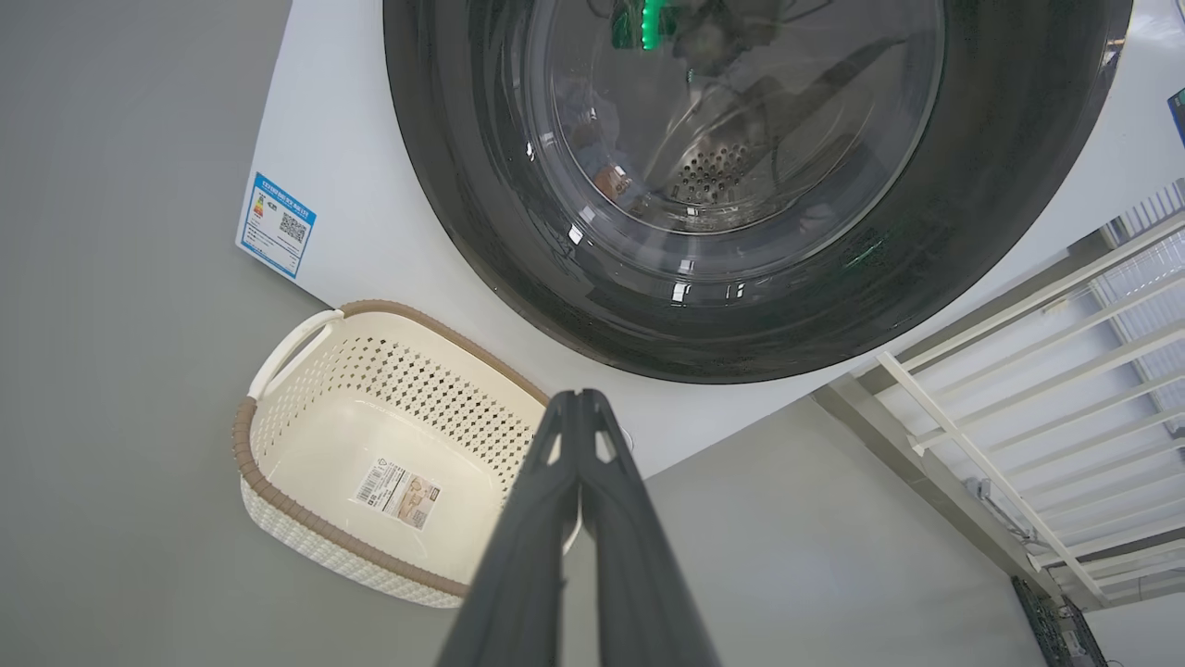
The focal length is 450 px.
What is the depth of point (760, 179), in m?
0.367
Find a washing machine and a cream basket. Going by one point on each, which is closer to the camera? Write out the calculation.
Washing machine: at (680, 191), depth ≈ 39.0 cm
Cream basket: at (389, 418), depth ≈ 51.2 cm
Comparison: 39.0 < 51.2
Closer: washing machine
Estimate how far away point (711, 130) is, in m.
0.356
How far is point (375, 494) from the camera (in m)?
0.458
